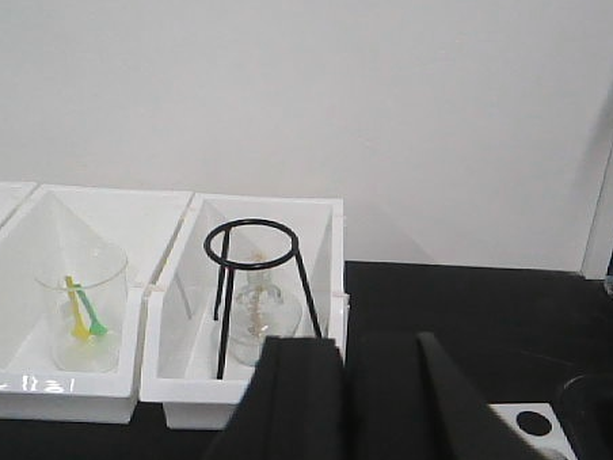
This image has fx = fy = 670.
Looking through the camera, the surface at (444, 308) is about 72.2 centimeters away.
Looking through the camera, the surface at (172, 84) is about 70.8 centimeters away.
Looking through the camera, the surface at (402, 206) is about 76.4 centimeters away.
